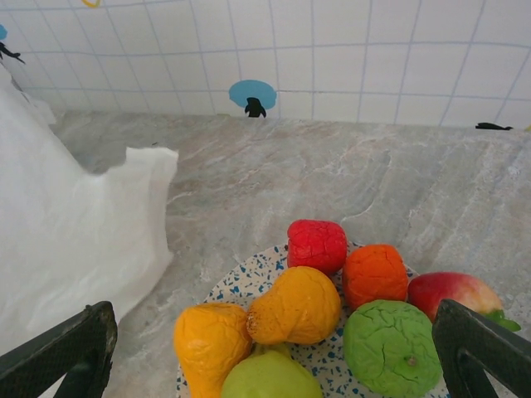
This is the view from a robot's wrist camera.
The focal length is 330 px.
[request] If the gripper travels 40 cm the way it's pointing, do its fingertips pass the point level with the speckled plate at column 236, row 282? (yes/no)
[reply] Yes
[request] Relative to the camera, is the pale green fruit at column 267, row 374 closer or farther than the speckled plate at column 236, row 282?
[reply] Closer
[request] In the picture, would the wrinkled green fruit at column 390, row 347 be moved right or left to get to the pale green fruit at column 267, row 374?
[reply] Left
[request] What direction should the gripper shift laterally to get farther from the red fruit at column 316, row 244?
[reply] Left
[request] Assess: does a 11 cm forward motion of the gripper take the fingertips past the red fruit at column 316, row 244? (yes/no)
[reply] No
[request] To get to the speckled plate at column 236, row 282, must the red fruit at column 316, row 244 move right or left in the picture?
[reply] Left
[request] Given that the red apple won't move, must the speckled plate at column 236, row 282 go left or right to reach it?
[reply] Right
